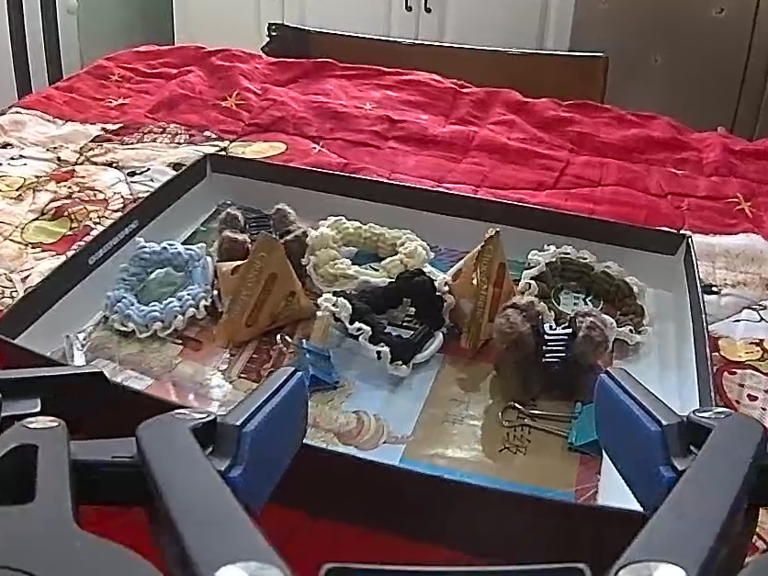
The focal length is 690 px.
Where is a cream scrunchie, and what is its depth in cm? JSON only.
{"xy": [367, 247], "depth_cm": 39.0}
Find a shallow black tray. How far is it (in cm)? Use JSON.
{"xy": [697, 334], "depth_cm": 31.6}
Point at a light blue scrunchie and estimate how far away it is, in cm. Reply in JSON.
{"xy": [155, 293], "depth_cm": 34.1}
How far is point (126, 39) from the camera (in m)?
2.104
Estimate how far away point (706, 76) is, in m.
1.374
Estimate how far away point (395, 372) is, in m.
0.303
